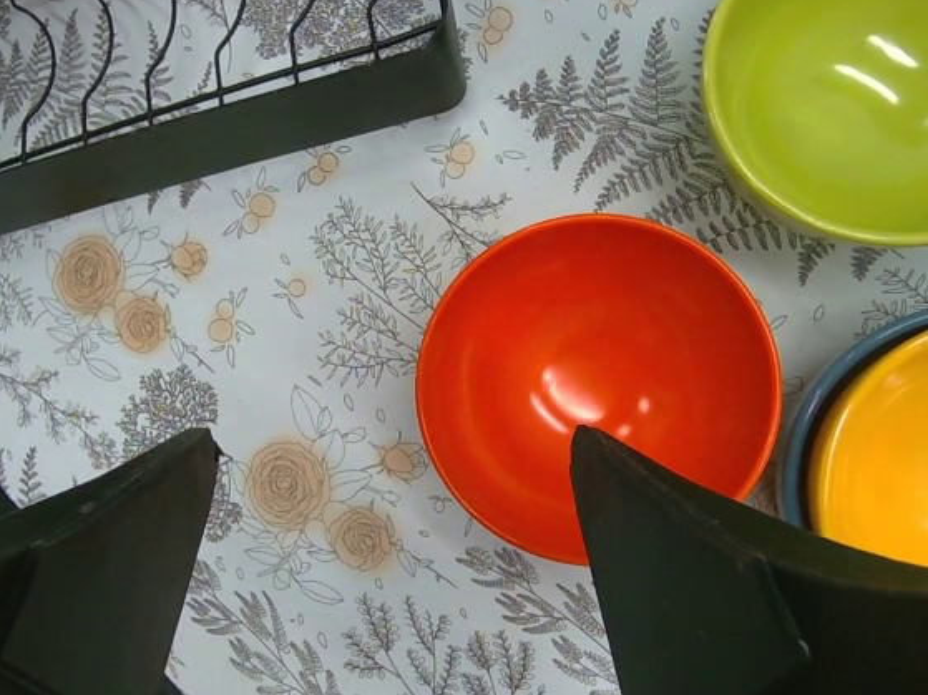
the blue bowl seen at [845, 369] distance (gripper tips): 15 cm
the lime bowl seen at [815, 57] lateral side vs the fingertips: right
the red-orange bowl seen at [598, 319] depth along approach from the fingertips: 8 cm
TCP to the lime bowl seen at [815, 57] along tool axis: 14 cm
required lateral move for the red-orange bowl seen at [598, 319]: right
